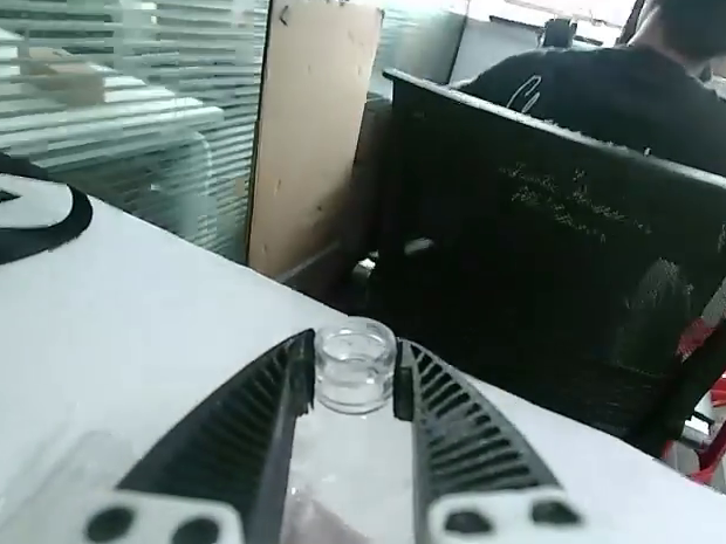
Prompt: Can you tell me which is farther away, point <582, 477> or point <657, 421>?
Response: point <657, 421>

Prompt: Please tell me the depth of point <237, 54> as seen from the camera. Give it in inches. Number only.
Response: 41.7

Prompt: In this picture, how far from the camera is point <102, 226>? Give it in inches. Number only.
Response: 26.4

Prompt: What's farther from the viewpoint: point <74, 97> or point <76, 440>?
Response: point <74, 97>

